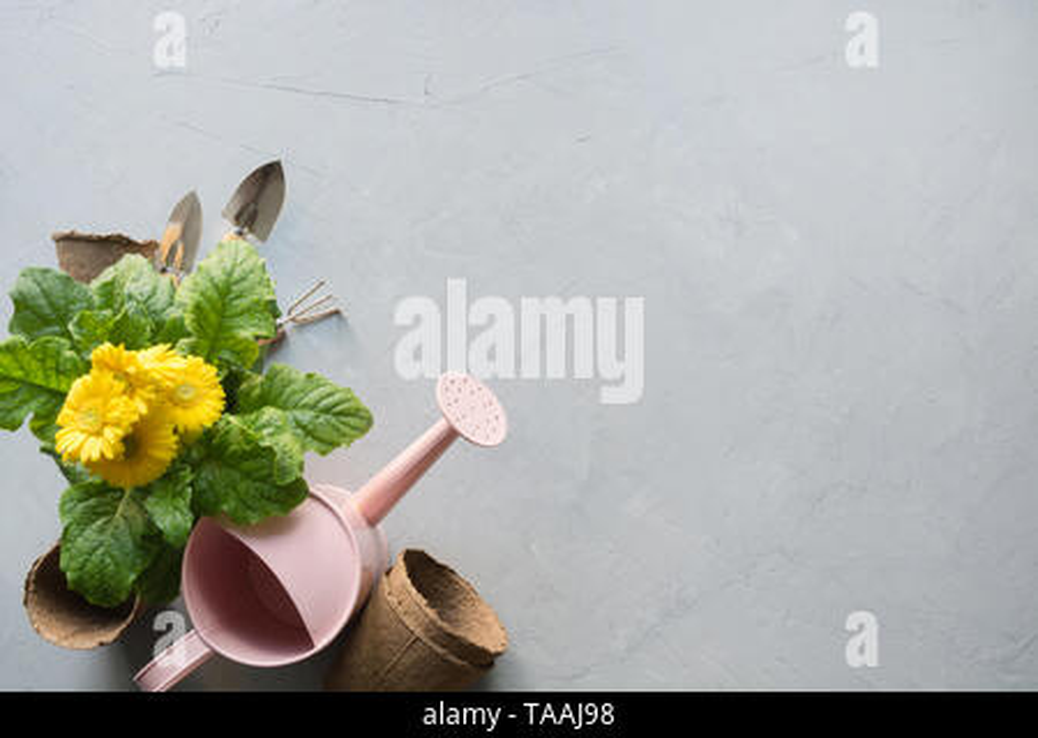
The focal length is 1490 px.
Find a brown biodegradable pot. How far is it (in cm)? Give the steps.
Location: (418, 633)
Endpoints: (328, 672), (487, 605)
Size in the image = √((487 - 328)² + (672 - 605)²) = 173 px
Actual size ≈ 11.4 cm
Distance = focal length · actual size / size in the image = 1490 · 11.4 / 173 = 98.2 cm
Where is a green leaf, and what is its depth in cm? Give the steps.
Location: (307, 407)
Endpoints: (245, 383), (367, 430)
Size in the image = √((367 - 245)² + (430 - 383)²) = 131 px
Actual size ≈ 8.0 cm
Distance = focal length · actual size / size in the image = 1490 · 8.0 / 131 = 91.0 cm
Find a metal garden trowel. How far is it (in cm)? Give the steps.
Location: (181, 238)
Endpoints: (174, 280), (192, 190)
Size in the image = √((192 - 174)² + (280 - 190)²) = 92 px
Actual size ≈ 6.5 cm
Distance = focal length · actual size / size in the image = 1490 · 6.5 / 92 = 105.3 cm
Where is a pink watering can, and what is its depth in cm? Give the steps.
Location: (305, 554)
Endpoints: (144, 688), (494, 397)
Size in the image = √((494 - 144)² + (688 - 397)²) = 455 px
Actual size ≈ 29.2 cm
Distance = focal length · actual size / size in the image = 1490 · 29.2 / 455 = 95.6 cm
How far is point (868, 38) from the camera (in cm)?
114.0
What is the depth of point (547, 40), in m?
1.129
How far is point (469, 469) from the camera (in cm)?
109.1
